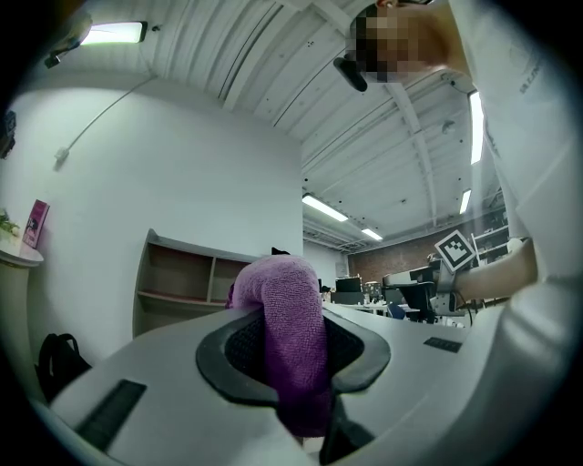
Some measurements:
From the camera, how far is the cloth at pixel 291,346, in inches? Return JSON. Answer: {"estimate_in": 3.0}
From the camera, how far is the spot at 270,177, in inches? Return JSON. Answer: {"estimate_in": 45.0}
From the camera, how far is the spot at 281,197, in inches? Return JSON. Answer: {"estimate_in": 45.7}
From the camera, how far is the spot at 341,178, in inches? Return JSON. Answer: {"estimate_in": 90.7}
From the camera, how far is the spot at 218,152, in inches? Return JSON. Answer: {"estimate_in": 35.2}
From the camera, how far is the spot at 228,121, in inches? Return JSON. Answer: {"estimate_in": 40.7}
